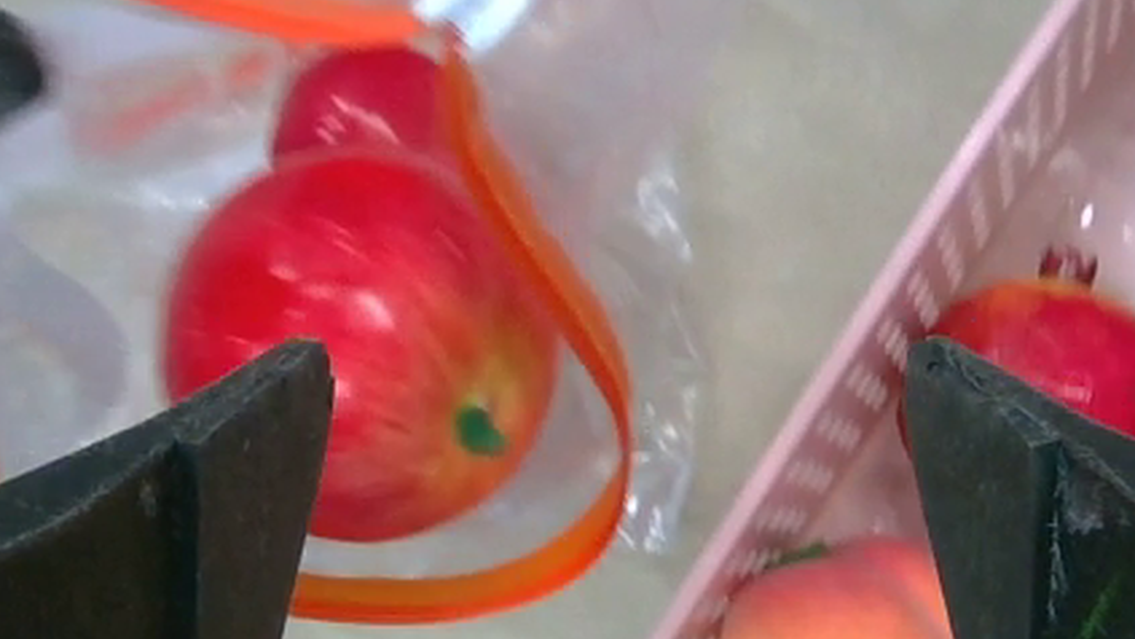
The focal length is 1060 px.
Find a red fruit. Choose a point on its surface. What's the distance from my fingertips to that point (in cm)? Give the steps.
Where the fingertips would meet: at (616, 362), depth: about 15.0 cm
Red fruit: at (358, 251), depth: about 19.8 cm
Forward = object depth - fingertip depth = 19.8 - 15.0 = 4.8 cm
Right of the fingertips: about -4.9 cm
Down from the fingertips: about -1.6 cm
Total distance = sqrt(forward^2 + right^2 + down^2) = sqrt(4.8^2 + (-4.9)^2 + (-1.6)^2) = 7.0 cm
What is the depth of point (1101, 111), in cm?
33.9
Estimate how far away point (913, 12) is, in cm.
36.9
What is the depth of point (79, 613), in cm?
8.1
